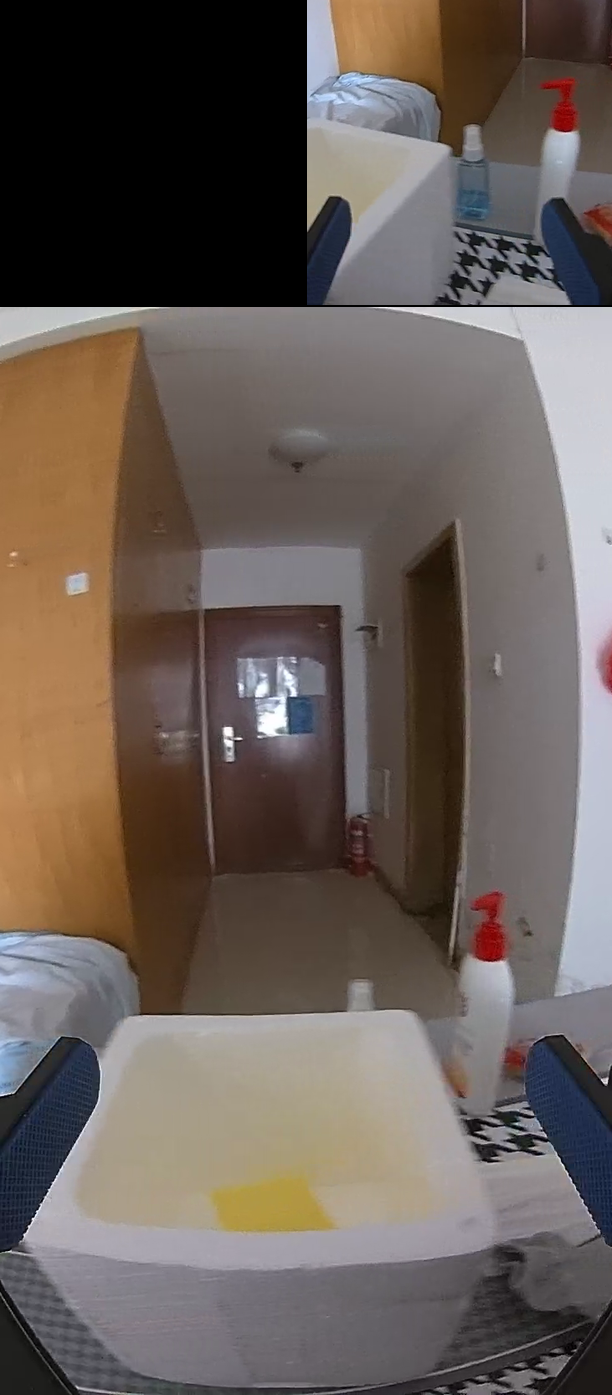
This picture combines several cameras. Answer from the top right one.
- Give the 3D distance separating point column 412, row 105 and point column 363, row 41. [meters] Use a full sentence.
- The estimated distance from point column 363, row 41 to point column 412, row 105 is 0.45 metres.
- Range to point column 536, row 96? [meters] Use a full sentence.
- The distance from the camera to point column 536, row 96 comes out to 2.74 metres.
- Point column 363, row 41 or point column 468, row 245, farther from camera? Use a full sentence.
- Looking at point column 363, row 41 and point column 468, row 245, the one further back is point column 363, row 41.
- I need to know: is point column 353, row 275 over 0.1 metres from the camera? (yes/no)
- Yes
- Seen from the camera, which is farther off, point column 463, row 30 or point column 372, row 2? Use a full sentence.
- Ranking point column 463, row 30 and point column 372, row 2 by depth, the farther comes out as point column 463, row 30.
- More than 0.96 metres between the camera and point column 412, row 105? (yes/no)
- Yes
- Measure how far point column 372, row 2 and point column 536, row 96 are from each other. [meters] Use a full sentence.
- Taking depth into account, point column 372, row 2 and point column 536, row 96 are 1.74 metres apart.
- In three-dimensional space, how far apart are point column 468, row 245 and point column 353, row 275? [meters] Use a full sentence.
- As the crow flies, point column 468, row 245 to point column 353, row 275 is 0.24 metres.
